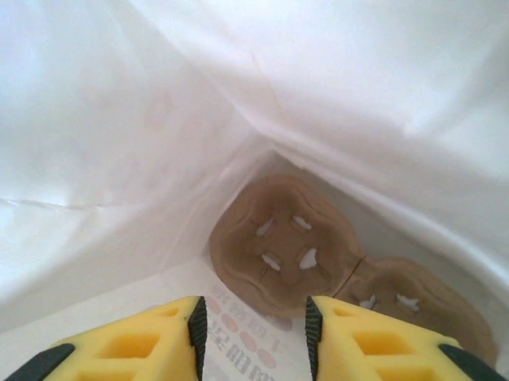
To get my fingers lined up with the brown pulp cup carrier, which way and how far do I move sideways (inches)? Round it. right: 2
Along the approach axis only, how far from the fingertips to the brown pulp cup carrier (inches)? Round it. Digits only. 6
